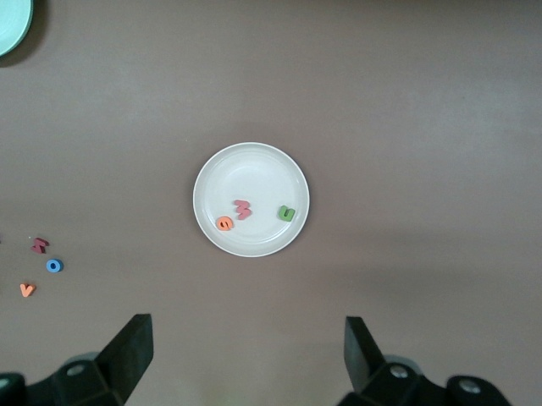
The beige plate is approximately 20 cm in width.
